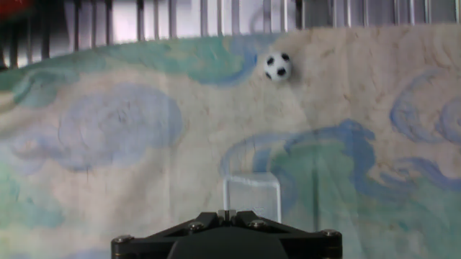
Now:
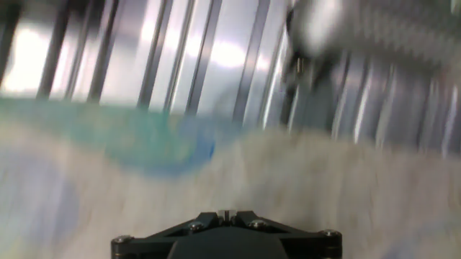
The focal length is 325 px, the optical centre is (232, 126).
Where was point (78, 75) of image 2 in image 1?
[159, 23]
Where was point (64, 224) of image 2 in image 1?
[171, 119]
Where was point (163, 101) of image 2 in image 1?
[217, 29]
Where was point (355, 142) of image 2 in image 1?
[350, 27]
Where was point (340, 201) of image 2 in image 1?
[347, 69]
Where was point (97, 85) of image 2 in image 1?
[173, 27]
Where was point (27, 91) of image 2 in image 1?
[130, 39]
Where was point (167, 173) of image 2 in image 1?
[229, 74]
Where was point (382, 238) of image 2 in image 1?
[381, 88]
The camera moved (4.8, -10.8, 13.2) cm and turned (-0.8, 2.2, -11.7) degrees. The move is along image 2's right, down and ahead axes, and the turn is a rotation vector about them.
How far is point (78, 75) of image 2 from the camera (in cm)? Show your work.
In image 1: (159, 23)
Lens distortion: small
Corrected for the turn = (159, 23) rotated by (0.8, -2.2, 11.7) degrees = (169, 3)
Disparity in x = 169 - 78 = 91 px
Pixels from centre = 169 - 232 = -63 px
Depth = (focal length * move right - pixels from centre * move ahead) / disparity = (325 * 4.8 - (-63) * 13.2) / 91 = (1560 - (-831.6)) / 91 = 2391.6 / 91 = 26.3 cm
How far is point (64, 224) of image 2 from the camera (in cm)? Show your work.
In image 1: (171, 119)
Lens distortion: small
Corrected for the turn = (171, 119) rotated by (0.8, -2.2, 11.7) degrees = (161, 101)
Disparity in y = 101 - 224 = -123 px
Pixels from centre = 101 - 126 = -25 px
Depth = (focal length * move down - pixels from centre * move ahead) / disparity = (325 * (-10.8) - (-25) * 13.2) / (-123) = (-3510 - (-330)) / (-123) = -3180 / (-123) = 25.9 cm
